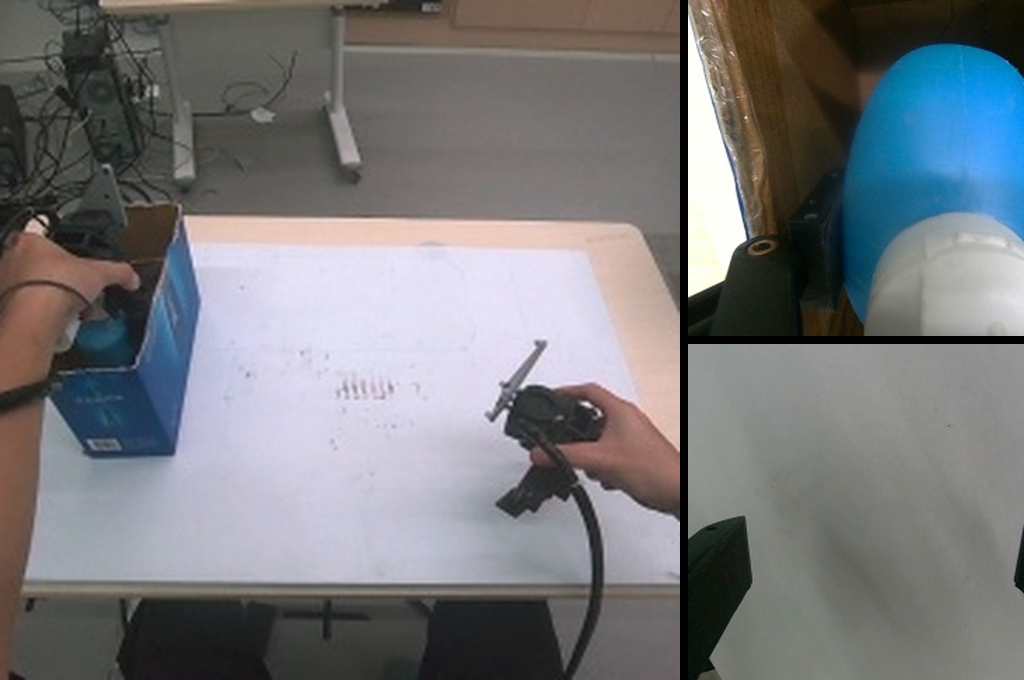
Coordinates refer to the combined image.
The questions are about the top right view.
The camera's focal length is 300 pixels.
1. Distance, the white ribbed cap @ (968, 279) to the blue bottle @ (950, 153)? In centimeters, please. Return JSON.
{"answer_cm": 2.7}
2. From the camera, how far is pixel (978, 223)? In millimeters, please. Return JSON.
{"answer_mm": 59}
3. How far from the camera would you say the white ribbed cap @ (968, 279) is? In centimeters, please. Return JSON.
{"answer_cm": 5.0}
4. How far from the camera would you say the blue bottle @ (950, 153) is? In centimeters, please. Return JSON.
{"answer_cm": 6.5}
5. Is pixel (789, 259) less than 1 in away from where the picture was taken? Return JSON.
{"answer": false}
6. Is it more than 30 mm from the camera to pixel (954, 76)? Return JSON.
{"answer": true}
